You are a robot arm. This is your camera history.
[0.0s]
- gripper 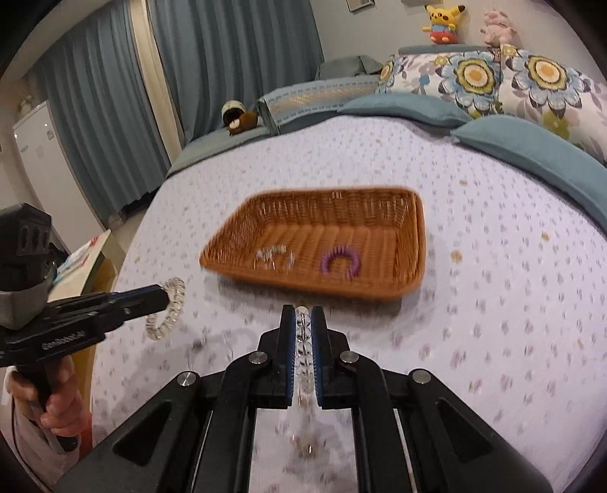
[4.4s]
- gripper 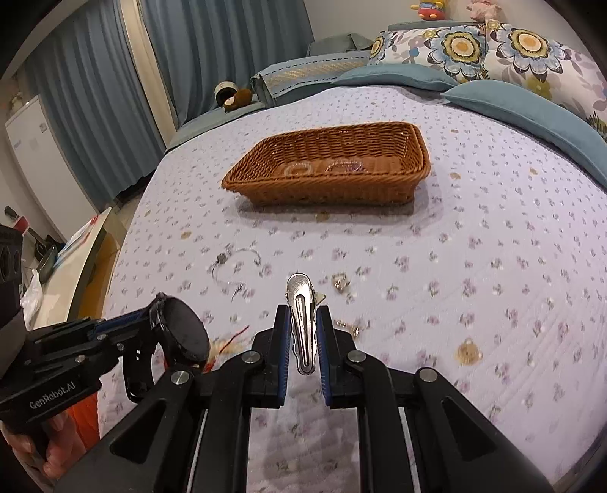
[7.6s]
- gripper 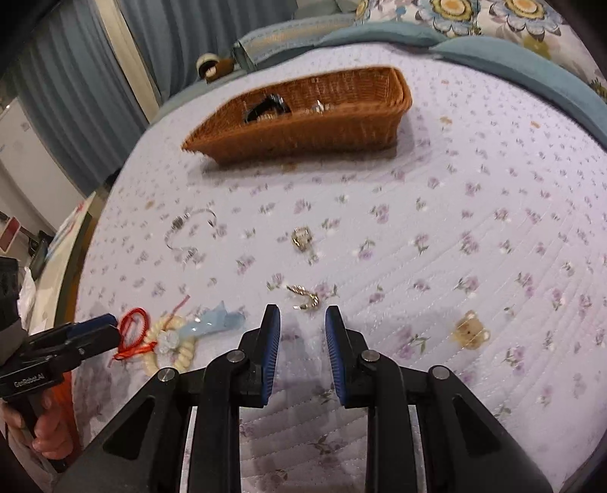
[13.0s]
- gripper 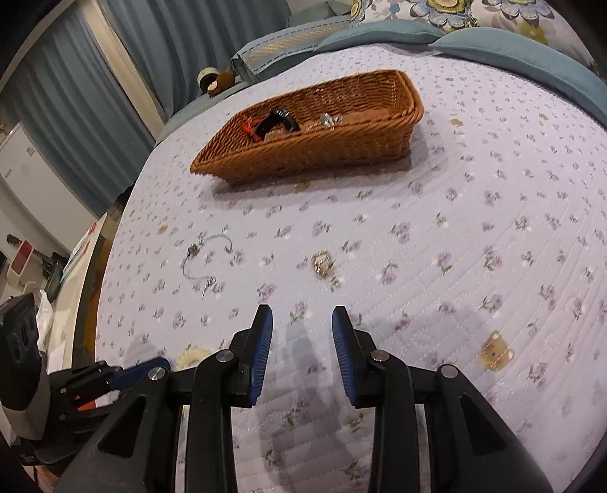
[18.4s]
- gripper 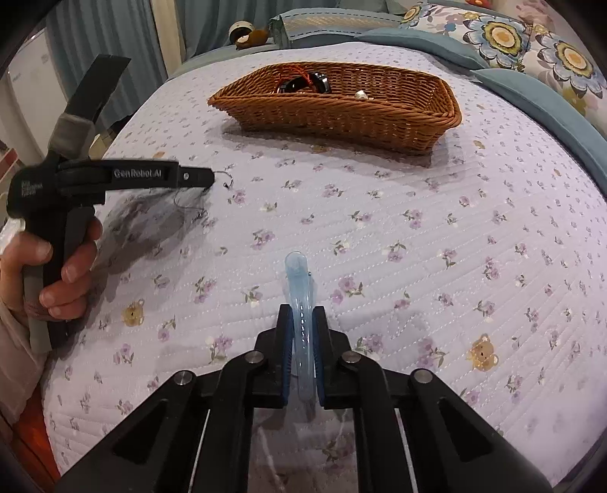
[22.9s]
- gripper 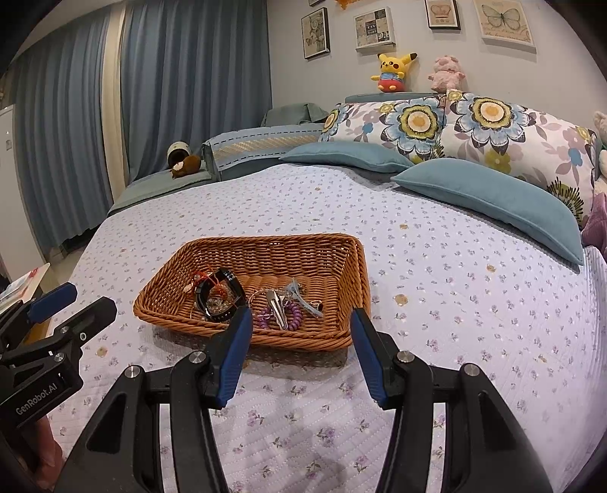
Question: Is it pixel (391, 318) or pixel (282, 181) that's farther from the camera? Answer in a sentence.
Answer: Pixel (282, 181) is the farther one.

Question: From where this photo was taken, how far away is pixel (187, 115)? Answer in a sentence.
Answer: The depth is 176.2 cm.

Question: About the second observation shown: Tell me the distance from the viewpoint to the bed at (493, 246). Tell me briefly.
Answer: Close to 19.1 cm.

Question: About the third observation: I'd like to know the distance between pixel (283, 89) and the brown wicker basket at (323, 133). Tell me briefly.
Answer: Looks like 19.3 cm.

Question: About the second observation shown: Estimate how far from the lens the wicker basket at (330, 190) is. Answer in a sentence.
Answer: The wicker basket at (330, 190) sits about 27.8 cm away.

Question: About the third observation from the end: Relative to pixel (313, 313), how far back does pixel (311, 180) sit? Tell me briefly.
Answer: Roughly 9.5 cm farther from the camera.

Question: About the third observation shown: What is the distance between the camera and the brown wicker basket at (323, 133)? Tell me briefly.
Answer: Approximately 21.1 cm.

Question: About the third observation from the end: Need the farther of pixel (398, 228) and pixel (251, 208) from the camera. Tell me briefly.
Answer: Probably pixel (251, 208).

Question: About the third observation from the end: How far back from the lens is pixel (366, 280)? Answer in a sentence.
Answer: That's 15.2 cm.

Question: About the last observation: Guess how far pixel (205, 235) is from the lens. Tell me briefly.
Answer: Close to 52.0 cm.

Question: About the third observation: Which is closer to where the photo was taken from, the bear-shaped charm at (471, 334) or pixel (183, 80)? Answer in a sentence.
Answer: The bear-shaped charm at (471, 334) is nearer the lens.

